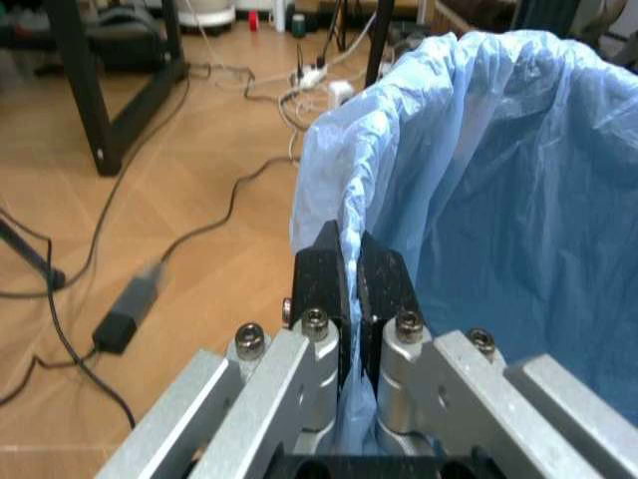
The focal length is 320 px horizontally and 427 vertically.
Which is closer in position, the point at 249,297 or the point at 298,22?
the point at 249,297

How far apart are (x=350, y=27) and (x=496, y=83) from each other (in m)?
2.274

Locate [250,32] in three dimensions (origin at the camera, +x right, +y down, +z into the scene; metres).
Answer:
(-0.445, -1.047, 2.142)

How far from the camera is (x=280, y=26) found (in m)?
2.168

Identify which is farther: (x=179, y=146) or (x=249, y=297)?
(x=179, y=146)

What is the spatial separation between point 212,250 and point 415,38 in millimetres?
1436

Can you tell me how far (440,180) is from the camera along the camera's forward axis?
6.49 inches

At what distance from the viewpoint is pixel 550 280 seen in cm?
18.4

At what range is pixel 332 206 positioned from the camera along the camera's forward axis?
12.5cm

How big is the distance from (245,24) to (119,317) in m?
2.097

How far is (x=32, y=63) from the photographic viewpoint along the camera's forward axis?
5.178 feet

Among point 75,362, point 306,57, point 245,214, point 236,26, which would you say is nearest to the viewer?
point 75,362

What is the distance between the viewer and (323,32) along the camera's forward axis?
7.223 ft

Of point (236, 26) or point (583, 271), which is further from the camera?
point (236, 26)

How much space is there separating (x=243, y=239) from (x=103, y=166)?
49.9cm

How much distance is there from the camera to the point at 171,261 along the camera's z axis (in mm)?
748

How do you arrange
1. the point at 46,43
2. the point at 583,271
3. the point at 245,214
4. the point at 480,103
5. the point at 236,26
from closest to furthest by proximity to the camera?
1. the point at 480,103
2. the point at 583,271
3. the point at 245,214
4. the point at 46,43
5. the point at 236,26

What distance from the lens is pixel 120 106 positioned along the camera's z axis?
51.75 inches

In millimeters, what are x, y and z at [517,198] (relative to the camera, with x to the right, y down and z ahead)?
(110, -18, 176)

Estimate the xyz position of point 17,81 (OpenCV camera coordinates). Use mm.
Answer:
(-1351, -540, 1440)

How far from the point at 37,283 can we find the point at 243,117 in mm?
789

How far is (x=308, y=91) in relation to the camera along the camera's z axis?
1463mm

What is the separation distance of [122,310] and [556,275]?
0.677 metres
